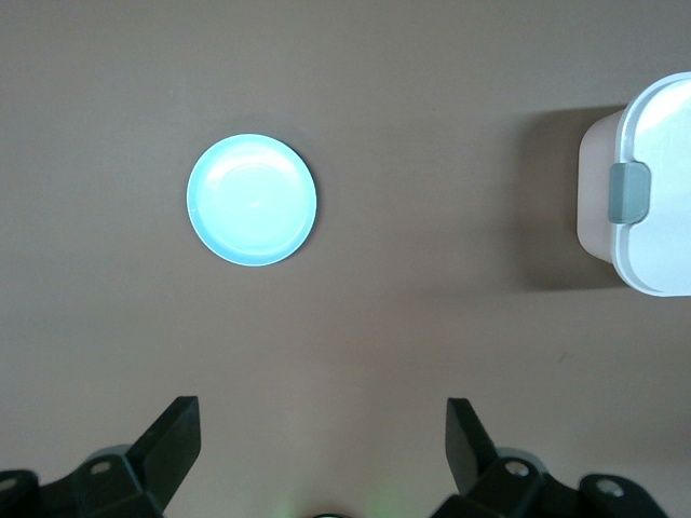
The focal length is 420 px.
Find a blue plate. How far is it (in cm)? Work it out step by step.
Pixel: (251, 189)
Edges: (251, 134), (251, 266)
Apparent span = 266 - 134 = 132 px
Actual span ≈ 18.5 cm
Depth = focal length * actual span / apparent span = 420 * 18.5 / 132 = 58.9 cm
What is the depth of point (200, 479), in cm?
69.8
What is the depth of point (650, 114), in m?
0.42
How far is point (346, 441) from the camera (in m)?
0.68
